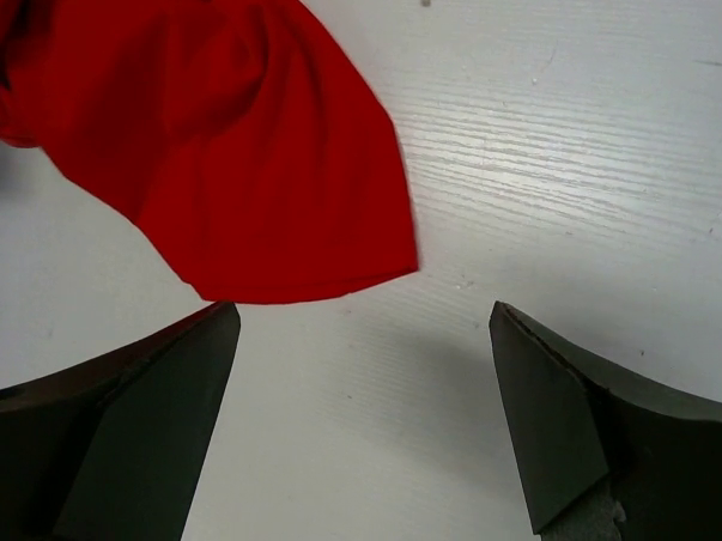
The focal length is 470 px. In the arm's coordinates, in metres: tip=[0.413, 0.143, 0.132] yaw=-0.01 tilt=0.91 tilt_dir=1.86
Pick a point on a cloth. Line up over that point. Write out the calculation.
Cloth: pixel (187, 92)
Going straight down, the gripper lands at: (446, 285)
Offset right in the picture ≈ -0.147 m
Offset up in the picture ≈ 0.110 m
Picture right, in the arm's axes = (cos(yaw), sin(yaw)) = (cos(-0.01), sin(-0.01)) = (1.000, -0.010)
Picture up, in the arm's axes = (-sin(yaw), cos(yaw)) = (0.010, 1.000)
Move = offset right × picture right + offset up × picture up = -0.147 × (1.000, -0.010) + 0.110 × (0.010, 1.000) = (-0.146, 0.111) m
Target = tip + move = (0.413, 0.143) + (-0.146, 0.111) = (0.267, 0.254) m
Length of the move = √((-0.146)² + 0.111²) = 0.183 m
Already lined up (within 0.02 m)? 0.183 ≥ 0.02, so no
